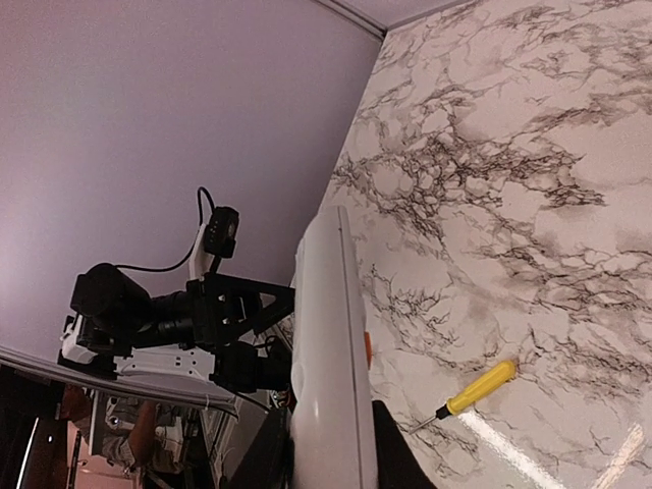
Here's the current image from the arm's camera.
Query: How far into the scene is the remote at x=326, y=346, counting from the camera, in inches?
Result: 3.5 inches.
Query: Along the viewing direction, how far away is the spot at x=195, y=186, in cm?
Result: 69.9 centimetres.
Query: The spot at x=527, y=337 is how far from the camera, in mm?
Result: 281 millimetres.
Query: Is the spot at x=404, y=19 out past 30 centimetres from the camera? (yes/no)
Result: Yes.
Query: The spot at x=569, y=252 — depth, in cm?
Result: 26.4 centimetres.
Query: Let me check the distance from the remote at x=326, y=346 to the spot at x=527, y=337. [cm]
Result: 28.0 centimetres.
